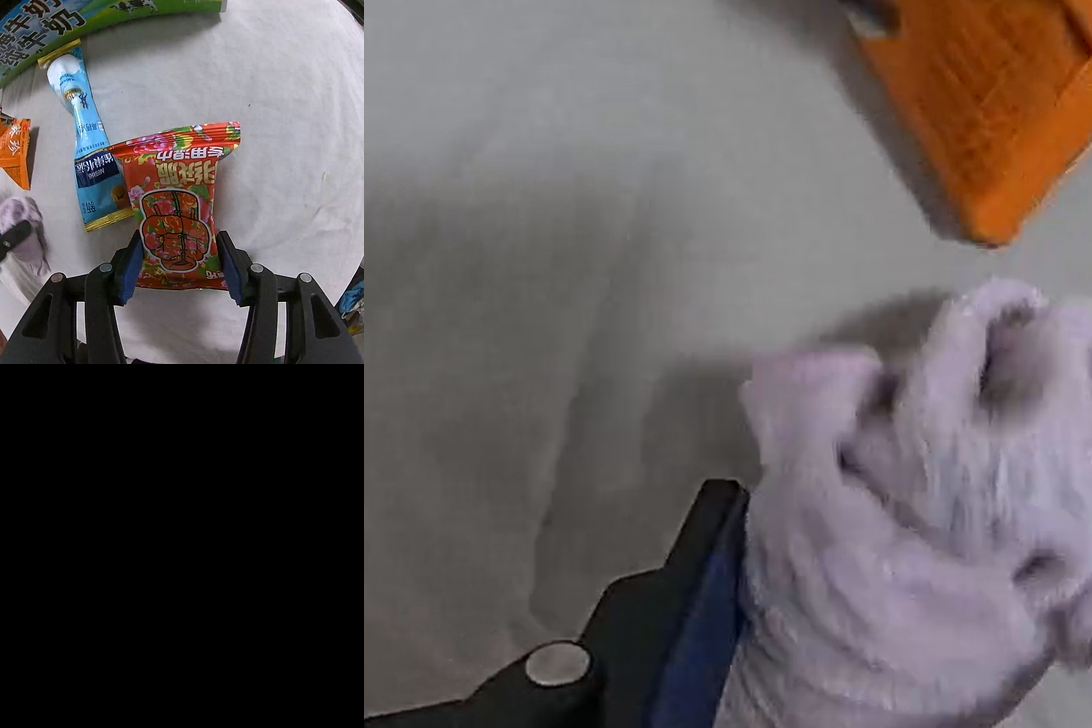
Question: Which is farther out, the crumpled lilac cloth @ column 966, row 401 or the spot at column 374, row 670?
Answer: spot at column 374, row 670

Question: Which is farther out, the spot at column 887, row 112 or the spot at column 1000, row 577?
Answer: spot at column 887, row 112

Question: how far apart the crumpled lilac cloth @ column 966, row 401 and the spot at column 606, row 0
In metres, please. Round it.
Answer: 0.07

Question: Can you tell how far the spot at column 875, row 511 is from the camera in metres? Round it.
Answer: 0.09

Question: So how far away from us is the spot at column 606, row 0 in this picture in metres? Round it.
Answer: 0.10

Question: what is distance of the spot at column 841, row 430 to the camera
In metres, please. Round it.
Answer: 0.09

Question: Any idea how far the spot at column 374, row 670 is from the spot at column 824, row 489 in metres? Round it.
Answer: 0.08

Question: Estimate how far from the lens the spot at column 824, row 489 is. In metres, please. Round it.
Answer: 0.09

